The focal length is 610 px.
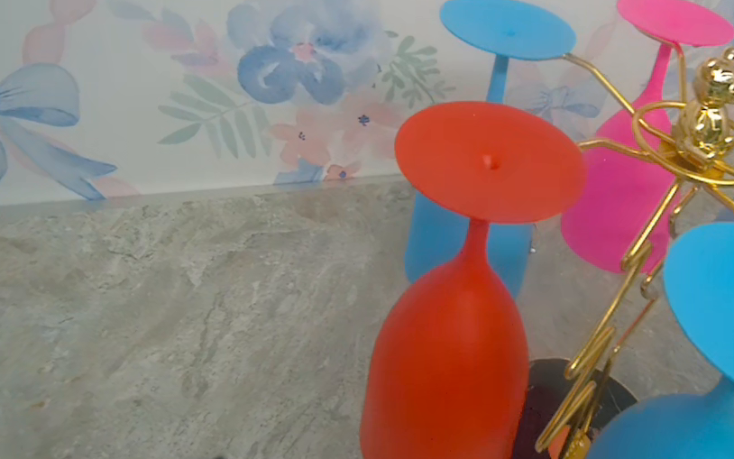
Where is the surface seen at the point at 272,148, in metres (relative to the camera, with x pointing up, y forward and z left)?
(0.085, 0.696, 0.094)

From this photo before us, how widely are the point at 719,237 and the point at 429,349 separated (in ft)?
0.426

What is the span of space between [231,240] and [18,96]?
21.5cm

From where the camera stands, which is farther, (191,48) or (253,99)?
(253,99)

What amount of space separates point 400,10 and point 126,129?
28.5 centimetres

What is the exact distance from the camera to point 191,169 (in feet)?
2.279

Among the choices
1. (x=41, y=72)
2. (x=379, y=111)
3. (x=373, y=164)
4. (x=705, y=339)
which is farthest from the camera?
(x=373, y=164)

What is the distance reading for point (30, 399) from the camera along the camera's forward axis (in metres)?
0.525

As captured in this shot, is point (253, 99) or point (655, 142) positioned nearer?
point (655, 142)

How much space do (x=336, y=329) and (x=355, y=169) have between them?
22.1 cm

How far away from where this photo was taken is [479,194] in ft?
0.701

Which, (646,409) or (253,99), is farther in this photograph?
(253,99)

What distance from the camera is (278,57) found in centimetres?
63.1

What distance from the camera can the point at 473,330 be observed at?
0.269 meters

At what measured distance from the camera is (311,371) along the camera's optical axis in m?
0.535

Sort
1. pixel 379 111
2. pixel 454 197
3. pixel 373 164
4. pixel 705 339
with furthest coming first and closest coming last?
pixel 373 164 → pixel 379 111 → pixel 454 197 → pixel 705 339

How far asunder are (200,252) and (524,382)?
405mm

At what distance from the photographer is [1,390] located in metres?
0.532

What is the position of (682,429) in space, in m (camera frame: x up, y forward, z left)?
(-0.072, 0.220, -0.120)

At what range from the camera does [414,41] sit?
640 millimetres

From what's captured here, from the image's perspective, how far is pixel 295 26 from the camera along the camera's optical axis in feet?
2.013

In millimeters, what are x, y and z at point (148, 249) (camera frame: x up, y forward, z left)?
(-12, 630, 189)
